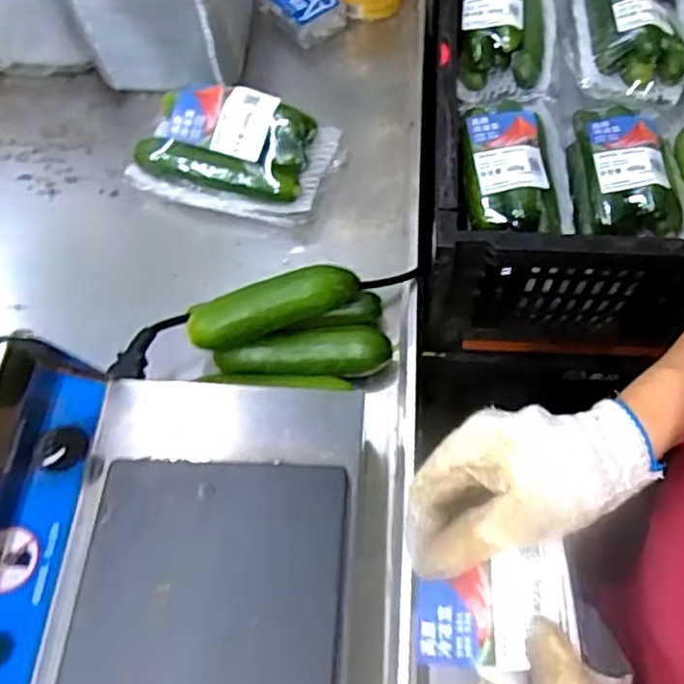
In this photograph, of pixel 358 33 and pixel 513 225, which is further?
pixel 358 33

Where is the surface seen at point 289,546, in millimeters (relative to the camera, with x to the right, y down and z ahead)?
(-23, 103, 389)

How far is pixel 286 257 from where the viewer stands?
0.58m

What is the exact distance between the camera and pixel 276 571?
1.260 ft

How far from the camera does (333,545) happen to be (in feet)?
1.29

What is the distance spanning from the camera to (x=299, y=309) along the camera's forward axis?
49.0cm

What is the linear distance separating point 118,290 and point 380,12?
0.39 meters

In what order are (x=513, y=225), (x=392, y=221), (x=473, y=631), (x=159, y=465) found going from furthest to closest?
(x=392, y=221) > (x=513, y=225) > (x=159, y=465) > (x=473, y=631)

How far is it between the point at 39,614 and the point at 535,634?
0.24 metres

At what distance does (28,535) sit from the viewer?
0.38 m

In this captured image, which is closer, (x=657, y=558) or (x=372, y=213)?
(x=657, y=558)

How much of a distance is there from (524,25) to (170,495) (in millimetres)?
505

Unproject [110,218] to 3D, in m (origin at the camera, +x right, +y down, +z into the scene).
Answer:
(-0.195, -0.113, 0.613)

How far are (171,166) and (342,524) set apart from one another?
33.5 cm

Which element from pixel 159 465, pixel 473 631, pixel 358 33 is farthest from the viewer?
pixel 358 33

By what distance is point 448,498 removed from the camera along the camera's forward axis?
0.36 metres

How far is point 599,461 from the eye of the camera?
343 millimetres

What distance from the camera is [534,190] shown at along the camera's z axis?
0.53 metres

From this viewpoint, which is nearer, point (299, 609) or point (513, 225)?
point (299, 609)

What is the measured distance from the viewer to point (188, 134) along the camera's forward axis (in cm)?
55.9

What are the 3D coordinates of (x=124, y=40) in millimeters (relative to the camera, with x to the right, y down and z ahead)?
(-184, -264, 586)

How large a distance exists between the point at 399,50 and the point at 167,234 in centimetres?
30.7

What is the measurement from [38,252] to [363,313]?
284mm
